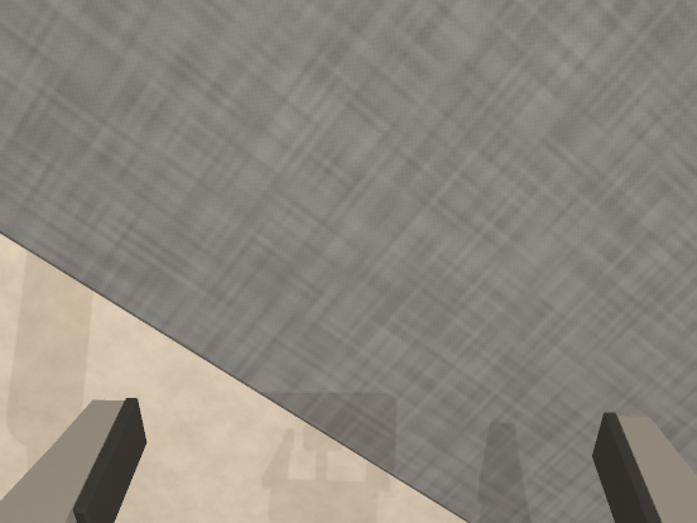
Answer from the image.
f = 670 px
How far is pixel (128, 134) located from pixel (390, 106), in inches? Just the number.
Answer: 3.0
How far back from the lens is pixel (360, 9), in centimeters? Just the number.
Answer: 18.3
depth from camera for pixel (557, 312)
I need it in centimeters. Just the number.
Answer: 21.9
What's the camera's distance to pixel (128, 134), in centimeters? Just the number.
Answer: 19.3
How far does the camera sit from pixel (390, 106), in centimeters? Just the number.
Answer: 19.3
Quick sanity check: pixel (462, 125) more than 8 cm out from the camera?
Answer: Yes.
